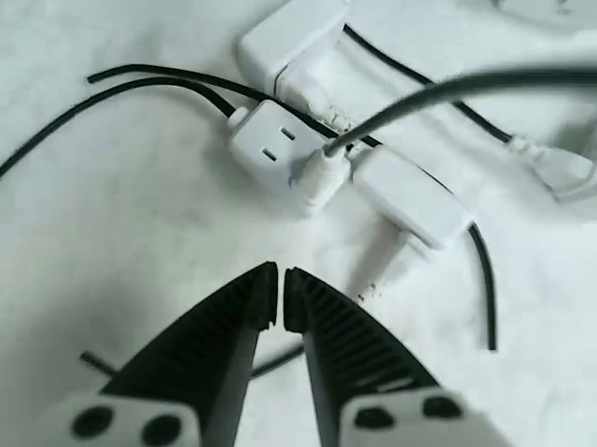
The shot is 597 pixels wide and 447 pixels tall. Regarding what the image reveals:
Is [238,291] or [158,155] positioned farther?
[158,155]

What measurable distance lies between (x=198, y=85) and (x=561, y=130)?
180 mm

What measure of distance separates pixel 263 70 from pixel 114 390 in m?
0.153

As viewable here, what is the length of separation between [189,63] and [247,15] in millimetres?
39

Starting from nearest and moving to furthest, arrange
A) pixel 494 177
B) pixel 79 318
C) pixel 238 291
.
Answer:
pixel 238 291
pixel 79 318
pixel 494 177

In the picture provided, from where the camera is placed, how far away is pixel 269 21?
0.646 feet

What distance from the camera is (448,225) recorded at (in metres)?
0.182

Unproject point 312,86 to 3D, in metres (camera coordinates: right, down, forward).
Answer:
(0.009, -0.061, 0.196)

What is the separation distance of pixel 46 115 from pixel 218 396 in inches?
6.95

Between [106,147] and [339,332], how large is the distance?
150 millimetres

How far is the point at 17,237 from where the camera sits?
0.621 feet

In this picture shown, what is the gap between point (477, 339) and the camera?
0.191 m

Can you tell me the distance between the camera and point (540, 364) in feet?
0.627

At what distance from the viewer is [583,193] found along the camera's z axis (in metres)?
0.179

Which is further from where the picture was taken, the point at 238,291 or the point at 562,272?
the point at 562,272

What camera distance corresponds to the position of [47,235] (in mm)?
190

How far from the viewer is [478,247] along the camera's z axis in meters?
0.197

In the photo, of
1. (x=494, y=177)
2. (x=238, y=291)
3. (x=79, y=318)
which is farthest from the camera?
(x=494, y=177)

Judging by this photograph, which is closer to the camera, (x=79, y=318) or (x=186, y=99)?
(x=79, y=318)

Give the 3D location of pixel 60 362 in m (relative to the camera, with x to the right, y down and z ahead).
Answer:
(-0.099, 0.062, 0.181)

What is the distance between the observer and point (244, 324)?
0.110 meters

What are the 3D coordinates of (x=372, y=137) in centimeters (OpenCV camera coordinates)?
(3.8, -3.9, 20.4)

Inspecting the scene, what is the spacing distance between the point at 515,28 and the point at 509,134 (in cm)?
6.0
